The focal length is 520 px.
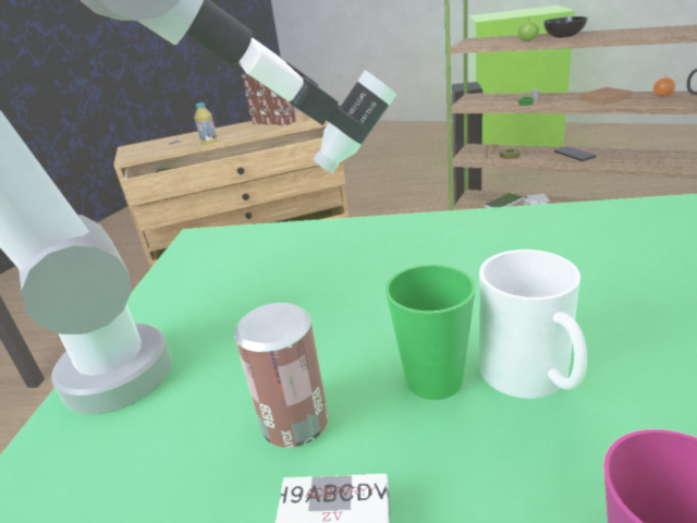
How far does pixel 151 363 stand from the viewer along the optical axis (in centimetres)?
56.0

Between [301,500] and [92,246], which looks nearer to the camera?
[301,500]

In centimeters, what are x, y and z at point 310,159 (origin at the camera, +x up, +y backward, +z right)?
(37.2, -190.2, -13.7)

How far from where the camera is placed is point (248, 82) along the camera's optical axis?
202.4cm

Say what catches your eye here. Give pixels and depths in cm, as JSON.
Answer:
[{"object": "mug", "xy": [529, 326], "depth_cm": 45.7}, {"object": "can", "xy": [283, 374], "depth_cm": 43.1}, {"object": "bottle", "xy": [363, 111], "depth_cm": 61.1}, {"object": "cup", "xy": [433, 331], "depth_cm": 45.6}]

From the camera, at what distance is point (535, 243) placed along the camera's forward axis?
752mm

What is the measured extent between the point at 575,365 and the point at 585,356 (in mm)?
12

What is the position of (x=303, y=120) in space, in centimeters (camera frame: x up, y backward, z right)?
(55.7, -205.2, -17.8)

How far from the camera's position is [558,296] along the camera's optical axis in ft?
1.452

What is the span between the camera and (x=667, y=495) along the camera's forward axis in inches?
14.33

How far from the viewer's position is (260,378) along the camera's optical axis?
435mm

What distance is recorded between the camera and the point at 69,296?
48.6 centimetres

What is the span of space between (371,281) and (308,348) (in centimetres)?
28.5

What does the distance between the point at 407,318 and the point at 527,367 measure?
0.410ft

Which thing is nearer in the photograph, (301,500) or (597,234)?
(301,500)

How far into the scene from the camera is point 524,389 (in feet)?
1.621

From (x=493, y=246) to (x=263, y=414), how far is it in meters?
0.442

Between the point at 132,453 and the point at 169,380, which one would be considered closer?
the point at 132,453
